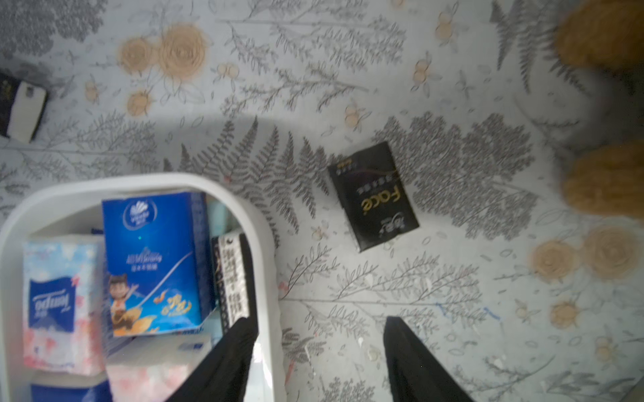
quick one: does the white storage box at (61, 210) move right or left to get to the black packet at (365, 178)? right
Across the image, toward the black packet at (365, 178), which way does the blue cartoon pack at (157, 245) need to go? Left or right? right
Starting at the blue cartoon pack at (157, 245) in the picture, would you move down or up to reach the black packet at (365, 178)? up
